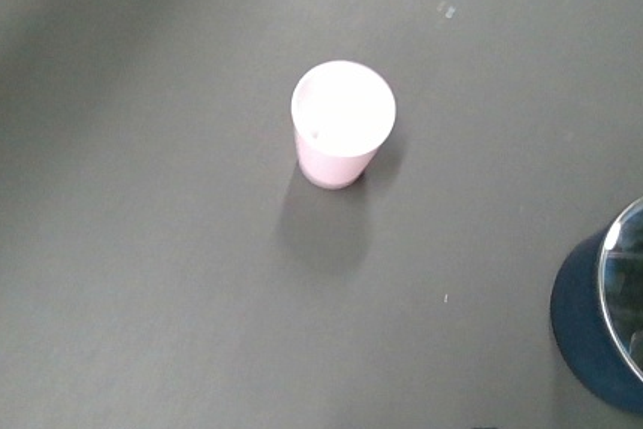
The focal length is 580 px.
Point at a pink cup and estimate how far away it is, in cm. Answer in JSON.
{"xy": [343, 103], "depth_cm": 44.3}
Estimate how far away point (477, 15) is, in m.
0.565
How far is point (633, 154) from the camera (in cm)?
54.0
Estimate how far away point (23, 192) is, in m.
0.457
